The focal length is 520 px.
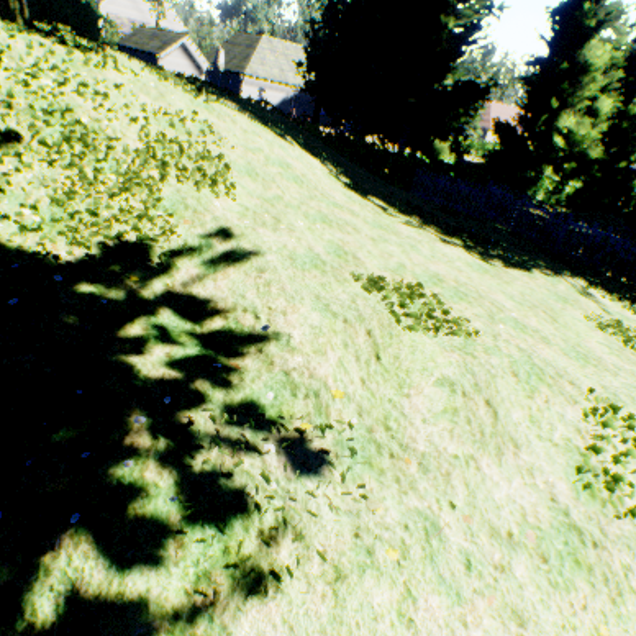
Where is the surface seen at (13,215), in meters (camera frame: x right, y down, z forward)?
(-3.31, -1.10, 5.68)

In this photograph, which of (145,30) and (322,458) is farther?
(145,30)

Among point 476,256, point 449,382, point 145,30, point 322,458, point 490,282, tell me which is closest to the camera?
point 322,458

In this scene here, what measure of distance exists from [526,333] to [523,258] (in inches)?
212

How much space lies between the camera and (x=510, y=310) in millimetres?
7709

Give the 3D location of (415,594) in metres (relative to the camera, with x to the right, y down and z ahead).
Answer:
(0.71, 2.04, 3.76)

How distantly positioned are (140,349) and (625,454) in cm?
500

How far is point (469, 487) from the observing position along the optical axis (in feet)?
15.1

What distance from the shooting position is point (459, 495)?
4.51 m

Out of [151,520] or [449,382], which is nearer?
[151,520]

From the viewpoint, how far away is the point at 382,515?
4123 millimetres

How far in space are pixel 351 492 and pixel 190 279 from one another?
306cm

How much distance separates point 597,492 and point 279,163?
7754 mm

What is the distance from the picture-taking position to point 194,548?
351 centimetres

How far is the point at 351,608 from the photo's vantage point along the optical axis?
351 centimetres

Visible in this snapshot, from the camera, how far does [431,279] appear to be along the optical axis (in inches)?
308

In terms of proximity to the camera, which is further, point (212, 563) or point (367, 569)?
point (367, 569)

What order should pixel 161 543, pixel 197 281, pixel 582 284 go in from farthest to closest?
pixel 582 284 > pixel 197 281 > pixel 161 543

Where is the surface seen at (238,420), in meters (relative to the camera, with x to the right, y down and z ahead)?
(-0.69, 0.88, 4.41)

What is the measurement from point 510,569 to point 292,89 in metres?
66.6

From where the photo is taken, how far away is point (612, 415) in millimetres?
5834

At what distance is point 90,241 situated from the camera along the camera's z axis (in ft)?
18.9

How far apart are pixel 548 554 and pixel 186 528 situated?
3080 mm
